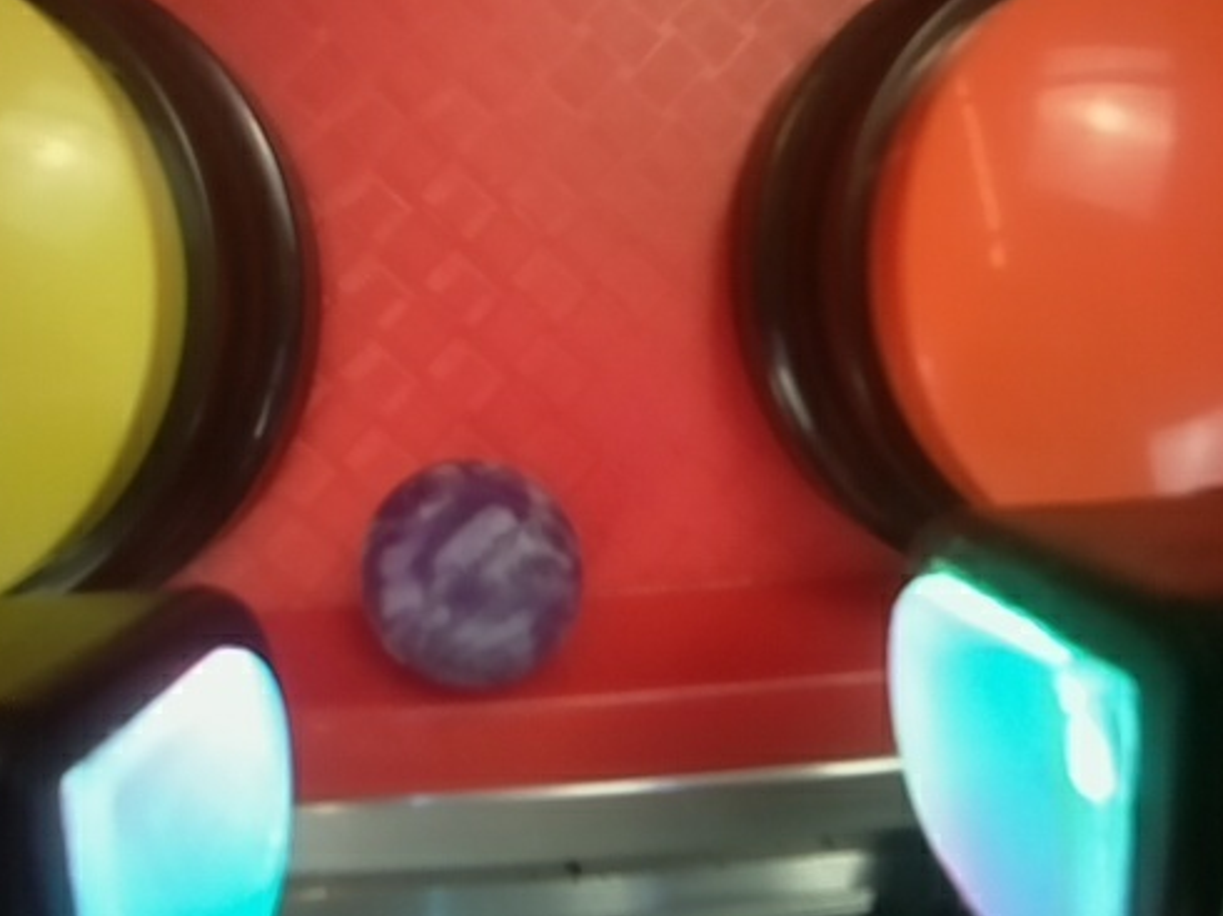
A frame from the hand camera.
What's the as-the-crow-flies distance from the small purple speckled ball at (470,575) to the orange button at (1141,223)?
=> 8.0cm
Give me the width of the small purple speckled ball, please.
=> 2.4cm
Estimate the camera's range to the orange button.
=> 8.4cm
